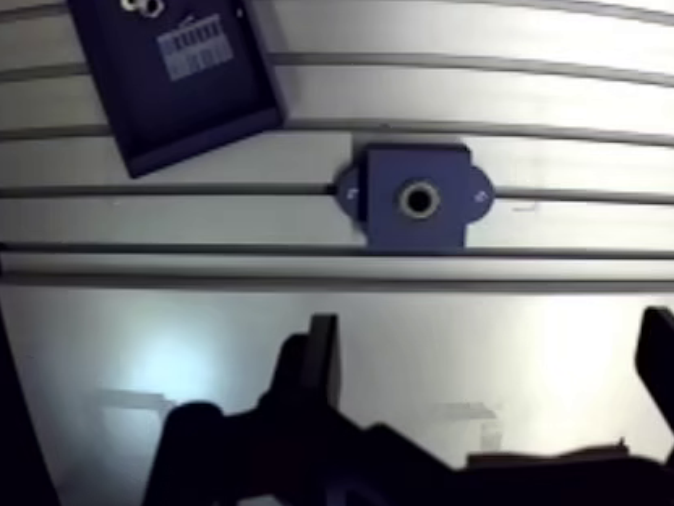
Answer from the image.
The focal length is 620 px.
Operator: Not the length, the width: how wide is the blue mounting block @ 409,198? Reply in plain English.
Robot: From the image, the width of the blue mounting block @ 409,198 is estimated at 8.0 cm.
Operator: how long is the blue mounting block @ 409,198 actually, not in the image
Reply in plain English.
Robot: The longest measurement of the blue mounting block @ 409,198 is around 11.9 cm.
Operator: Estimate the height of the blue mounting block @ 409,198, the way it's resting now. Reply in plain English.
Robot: In this pose, the height of the blue mounting block @ 409,198 is 2.4 cm.
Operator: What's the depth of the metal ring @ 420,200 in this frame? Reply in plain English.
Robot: From the lens, the metal ring @ 420,200 is about 45.7 cm away.
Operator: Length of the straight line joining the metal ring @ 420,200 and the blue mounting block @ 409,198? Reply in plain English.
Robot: Taking depth into account, the metal ring @ 420,200 and the blue mounting block @ 409,198 are 0.9 cm apart.
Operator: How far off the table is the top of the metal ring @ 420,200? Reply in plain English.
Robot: Measured up from the table, the highest point of the metal ring @ 420,200 is at 2.4 cm.
